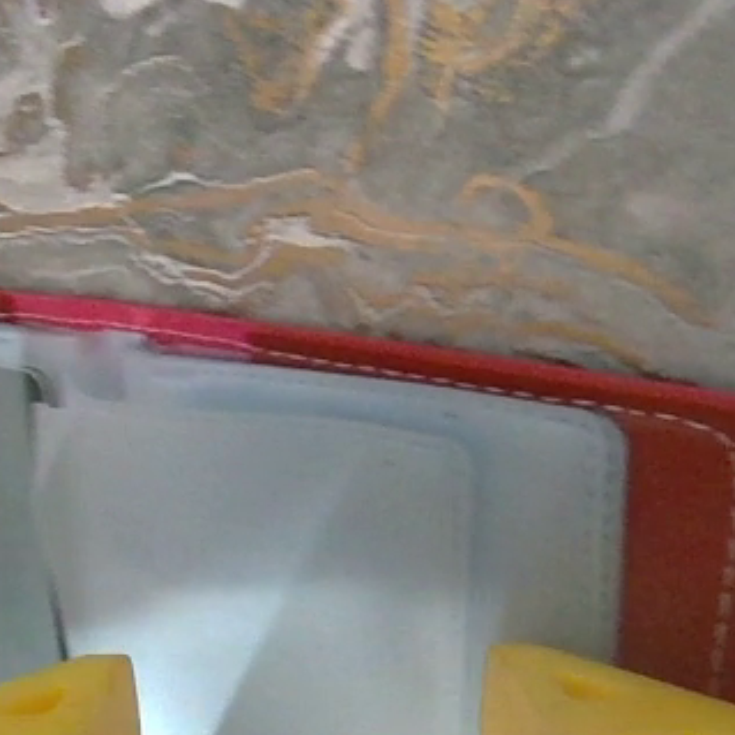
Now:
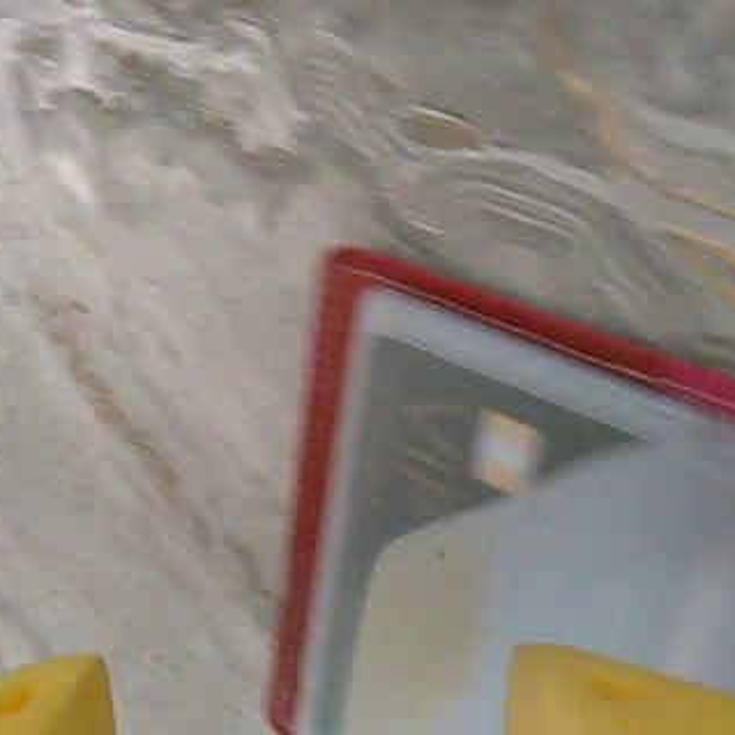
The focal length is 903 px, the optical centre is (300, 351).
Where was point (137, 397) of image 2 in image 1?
out of view
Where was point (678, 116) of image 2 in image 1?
out of view
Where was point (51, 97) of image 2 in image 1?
out of view
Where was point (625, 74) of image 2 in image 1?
out of view
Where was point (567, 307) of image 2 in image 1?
out of view
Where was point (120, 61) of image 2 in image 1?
out of view
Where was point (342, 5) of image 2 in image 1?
out of view
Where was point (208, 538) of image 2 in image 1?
out of view
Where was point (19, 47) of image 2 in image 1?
out of view
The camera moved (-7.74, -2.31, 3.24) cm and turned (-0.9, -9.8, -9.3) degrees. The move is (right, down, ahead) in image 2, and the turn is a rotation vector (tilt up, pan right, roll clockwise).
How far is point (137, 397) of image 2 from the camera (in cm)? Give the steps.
In image 1: out of view, so can't triangulate
Depth ≈ 21.2 cm
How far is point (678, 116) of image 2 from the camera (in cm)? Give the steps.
In image 1: out of view, so can't triangulate
Depth ≈ 11.2 cm
